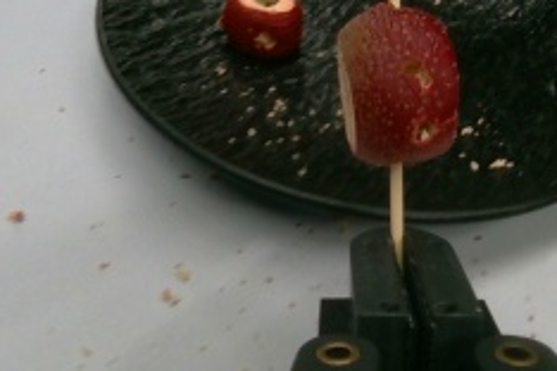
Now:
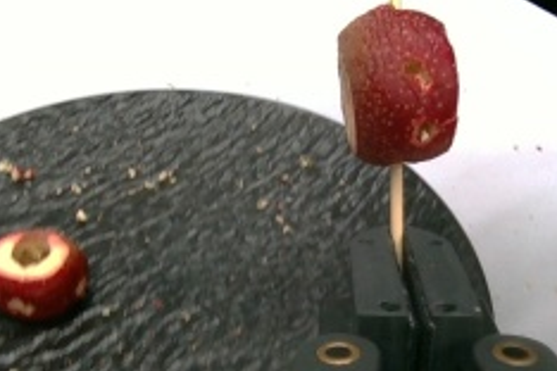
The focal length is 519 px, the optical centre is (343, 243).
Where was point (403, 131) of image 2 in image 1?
on the gripper
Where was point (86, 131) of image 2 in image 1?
out of view
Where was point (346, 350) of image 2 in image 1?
on the gripper
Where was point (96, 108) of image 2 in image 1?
out of view
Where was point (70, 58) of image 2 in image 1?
out of view
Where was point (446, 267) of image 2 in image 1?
on the gripper
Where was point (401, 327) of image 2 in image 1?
on the gripper
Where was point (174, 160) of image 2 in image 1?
out of view
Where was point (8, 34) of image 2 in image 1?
out of view
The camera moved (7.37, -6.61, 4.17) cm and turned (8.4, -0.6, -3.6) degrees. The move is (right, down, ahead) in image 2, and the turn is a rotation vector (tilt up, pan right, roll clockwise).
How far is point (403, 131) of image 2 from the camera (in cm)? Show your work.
Same point in image 1: it moves with the camera, so can't triangulate
Depth: about 8.2 cm
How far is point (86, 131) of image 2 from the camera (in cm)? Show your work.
Same point in image 1: out of view, so can't triangulate
Depth: about 21.3 cm
